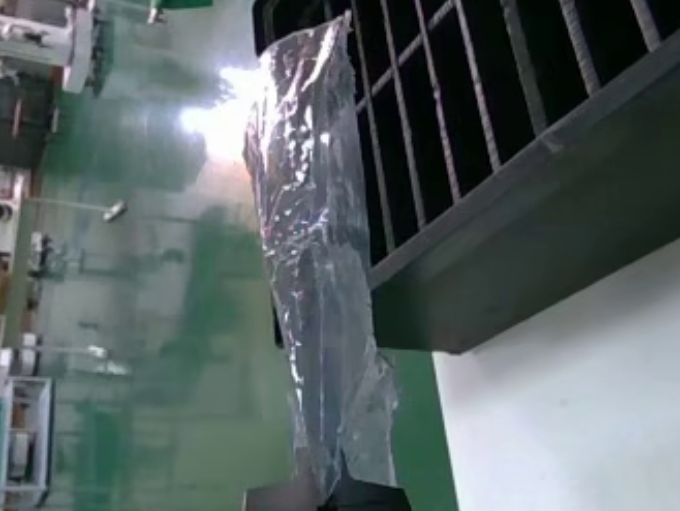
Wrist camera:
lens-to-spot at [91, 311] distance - 19 ft
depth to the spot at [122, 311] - 17 ft
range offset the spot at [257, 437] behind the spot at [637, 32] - 9 ft
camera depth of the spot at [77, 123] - 24 ft
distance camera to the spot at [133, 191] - 17 ft
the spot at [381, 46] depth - 2 ft
